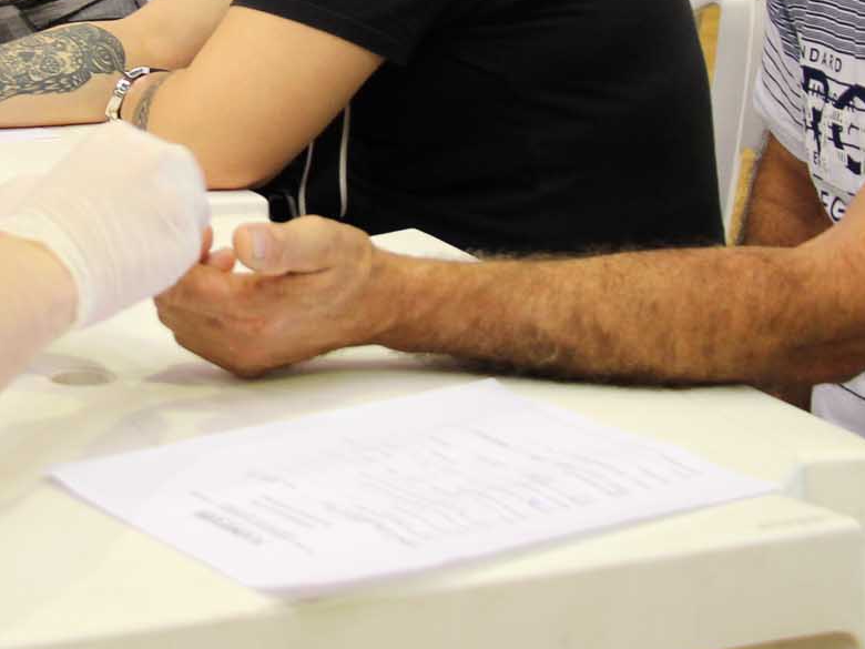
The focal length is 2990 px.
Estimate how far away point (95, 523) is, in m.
1.413
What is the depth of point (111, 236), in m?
1.490
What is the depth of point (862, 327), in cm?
163.4
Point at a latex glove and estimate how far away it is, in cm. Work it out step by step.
Location: (116, 217)
Edge pixels: (7, 234), (202, 180)
Size in pixels = √((202 - 7)² + (234 - 180)²) = 202 px
True size ≈ 10.2 cm
Depth = focal length × true size / size in pixels = 2990 × 10.2 / 202 = 151.0 cm
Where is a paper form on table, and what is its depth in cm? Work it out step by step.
Location: (395, 486)
Edge pixels: (56, 479), (769, 486)
Size in pixels = √((769 - 56)² + (486 - 479)²) = 713 px
True size ≈ 34.4 cm
Depth = focal length × true size / size in pixels = 2990 × 34.4 / 713 = 144.3 cm
